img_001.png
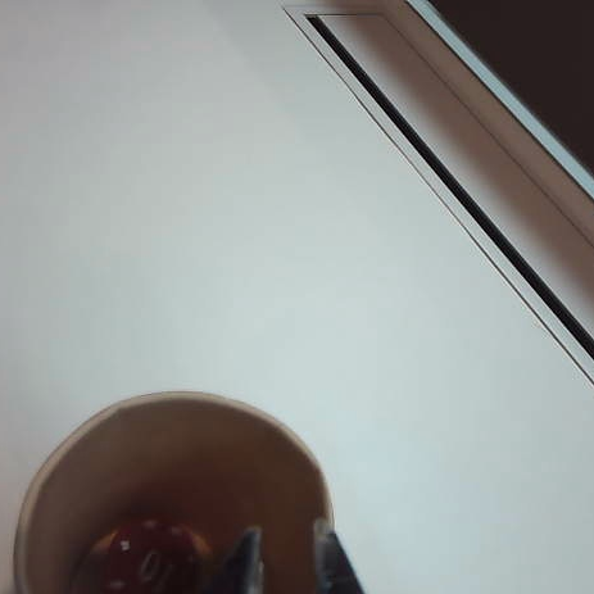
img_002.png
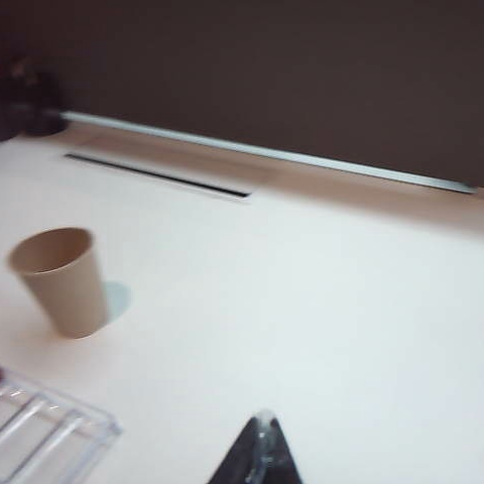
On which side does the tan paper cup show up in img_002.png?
left
